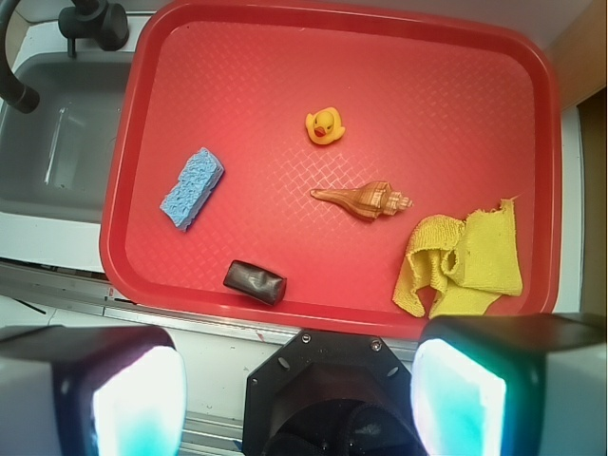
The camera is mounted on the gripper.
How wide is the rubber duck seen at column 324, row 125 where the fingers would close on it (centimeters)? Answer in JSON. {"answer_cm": 3.1}
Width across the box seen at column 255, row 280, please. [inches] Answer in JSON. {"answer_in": 0.9}
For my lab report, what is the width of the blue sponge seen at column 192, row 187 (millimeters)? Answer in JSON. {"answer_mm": 30}
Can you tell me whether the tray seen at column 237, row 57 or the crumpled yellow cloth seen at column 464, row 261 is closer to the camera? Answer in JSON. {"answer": "crumpled yellow cloth"}
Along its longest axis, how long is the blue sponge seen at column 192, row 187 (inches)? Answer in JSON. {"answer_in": 2.7}
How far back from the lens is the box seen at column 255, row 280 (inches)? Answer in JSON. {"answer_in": 9.3}
